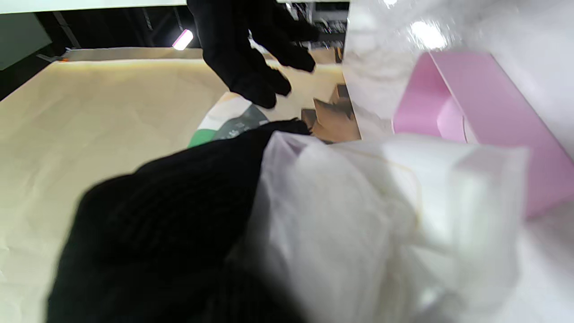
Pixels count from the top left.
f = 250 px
1. the pink tissue box at pixel (484,130) or the surface at (336,112) nearer to camera
Format: JSON
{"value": "pink tissue box at pixel (484,130)"}
2. the surface at (537,293) or the surface at (48,225) nearer to camera
Format: JSON
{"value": "surface at (537,293)"}
3. the surface at (54,172) or the surface at (115,95) nearer to camera
Format: JSON
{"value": "surface at (54,172)"}
4. the surface at (52,169) or the surface at (353,73) nearer to camera
Format: JSON
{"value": "surface at (52,169)"}
5. Taking depth into account, what's the distance between the surface at (353,73) and the pink tissue box at pixel (484,130)? Report lengths in m. No need to be exact. Format: JSON
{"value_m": 0.65}
6. I'm wondering how far the surface at (336,112) is from the surface at (537,293). Report lengths in m. No need to be exact. Format: JSON
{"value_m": 0.65}
